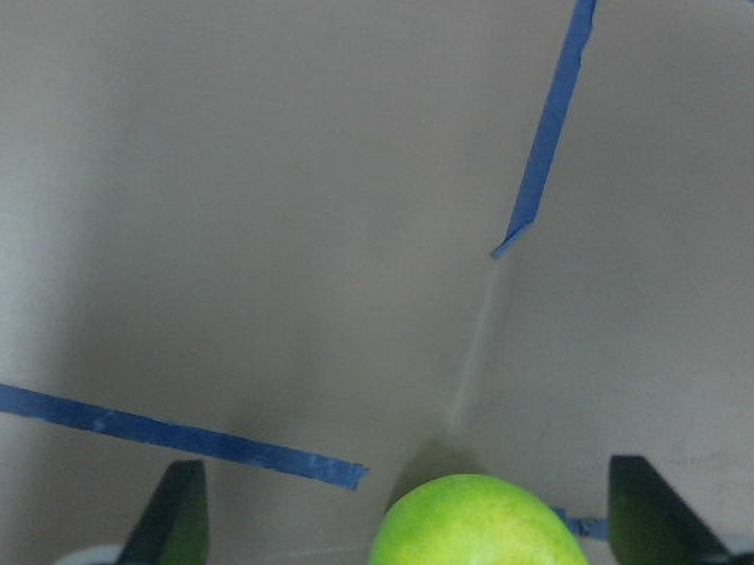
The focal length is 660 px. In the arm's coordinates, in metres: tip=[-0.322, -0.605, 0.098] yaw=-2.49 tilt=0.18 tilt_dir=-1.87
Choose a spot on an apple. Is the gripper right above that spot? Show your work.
Apple: at (459, 523)
Where the gripper would land: (348, 380)
Error right in the image ≈ 0.029 m
Error up in the image ≈ -0.037 m
Image right, in the arm's axes = (cos(yaw), sin(yaw)) = (cos(-2.49), sin(-2.49)) = (-0.795, -0.606)
Image up, in the arm's axes = (-sin(yaw), cos(yaw)) = (0.606, -0.795)
Move = error right × image right + error up × image up = 0.029 × (-0.795, -0.606) + (-0.037) × (0.606, -0.795) = (-0.045, 0.012) m
Goal = tip + move = (-0.322, -0.605) + (-0.045, 0.012) = (-0.367, -0.593) m
Length of the move = √((-0.045)² + 0.012²) = 0.047 m
Lined up (within 0.02 m)? 0.047 ≥ 0.02, so no
